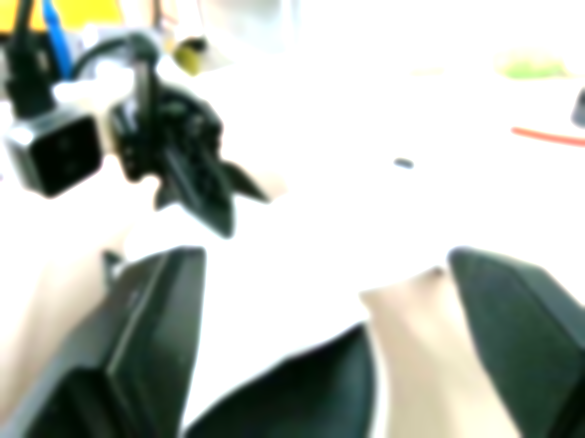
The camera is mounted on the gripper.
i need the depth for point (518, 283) 2.8 inches.
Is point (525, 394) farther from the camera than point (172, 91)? No.
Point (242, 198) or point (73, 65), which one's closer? Point (242, 198).
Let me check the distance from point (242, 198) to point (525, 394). 6.1 inches.
